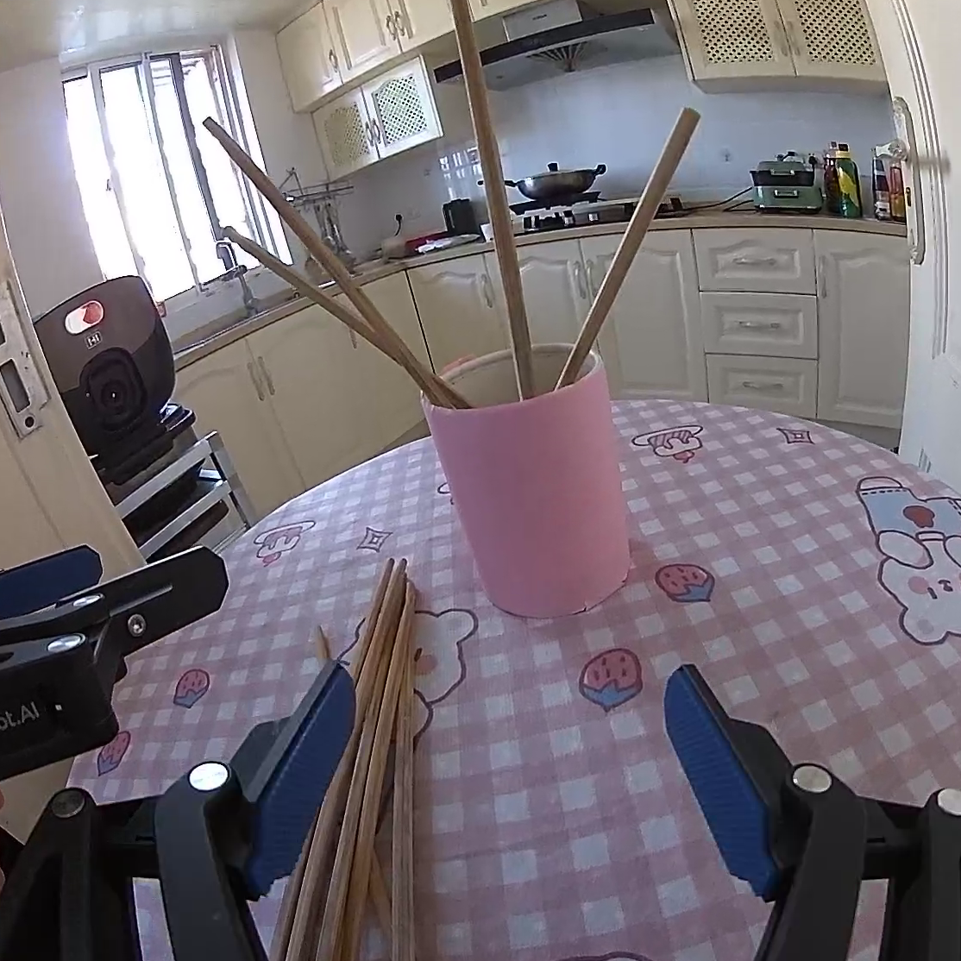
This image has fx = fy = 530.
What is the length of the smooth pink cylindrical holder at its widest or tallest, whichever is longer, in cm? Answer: 12.9
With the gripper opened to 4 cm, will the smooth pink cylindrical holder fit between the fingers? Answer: no
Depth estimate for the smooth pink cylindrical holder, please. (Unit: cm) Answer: 20.7
